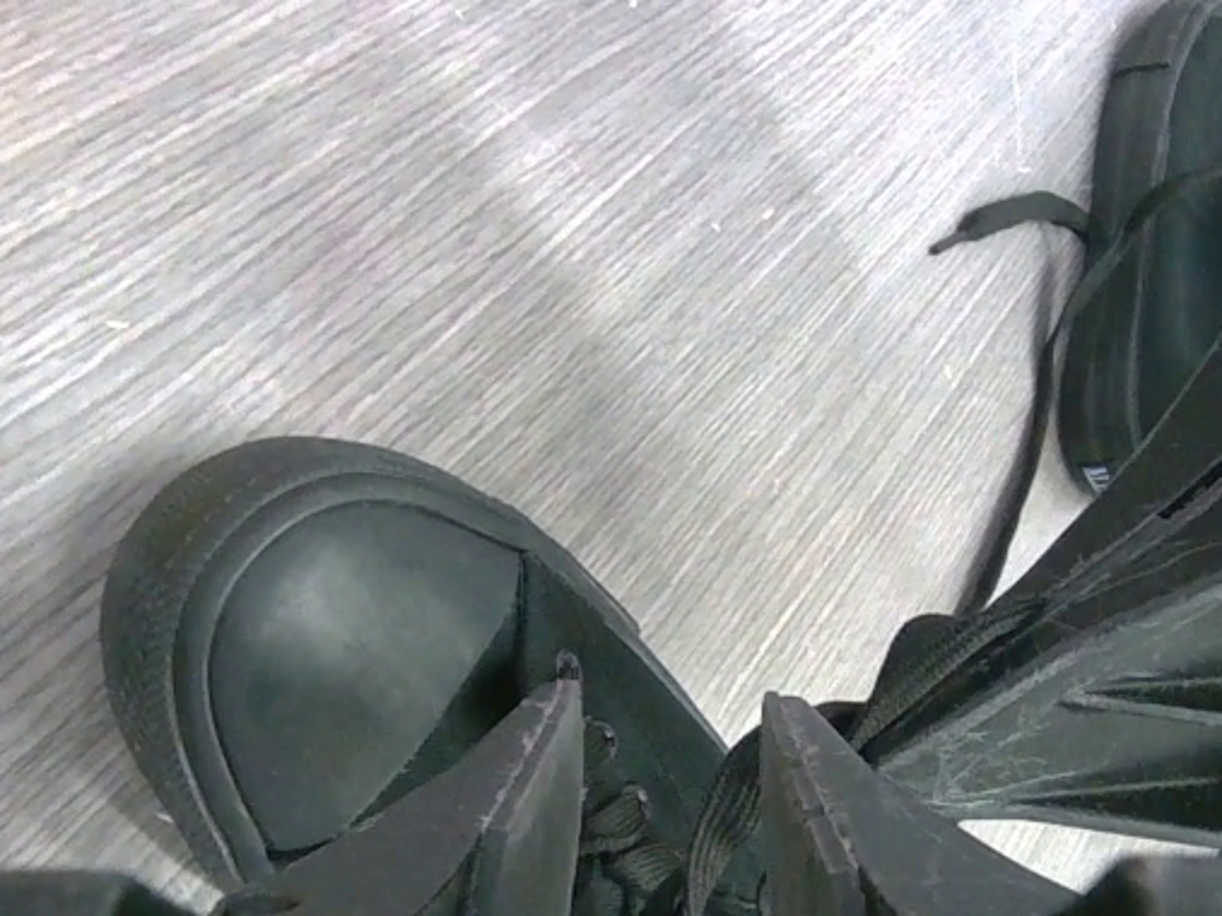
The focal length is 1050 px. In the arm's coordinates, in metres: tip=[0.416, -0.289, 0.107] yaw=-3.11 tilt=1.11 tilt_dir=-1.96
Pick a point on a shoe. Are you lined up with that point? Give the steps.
Shoe: at (348, 608)
Going straight down, the gripper lands at: (395, 697)
Gap right in the image ≈ -0.030 m
Gap up in the image ≈ 0.015 m
Image right, in the arm's axes = (cos(yaw), sin(yaw)) = (cos(-3.11), sin(-3.11)) = (-1.000, -0.032)
Image up, in the arm's axes = (-sin(yaw), cos(yaw)) = (0.032, -1.000)
Move = gap right × image right + gap up × image up = -0.030 × (-1.000, -0.032) + 0.015 × (0.032, -1.000) = (0.030, -0.014) m
Goal = tip + move = (0.416, -0.289) + (0.030, -0.014) = (0.446, -0.303) m
Distance to move = √(0.030² + (-0.014)²) = 0.033 m
Lined up (within 0.02 m)? 0.033 ≥ 0.02, so no
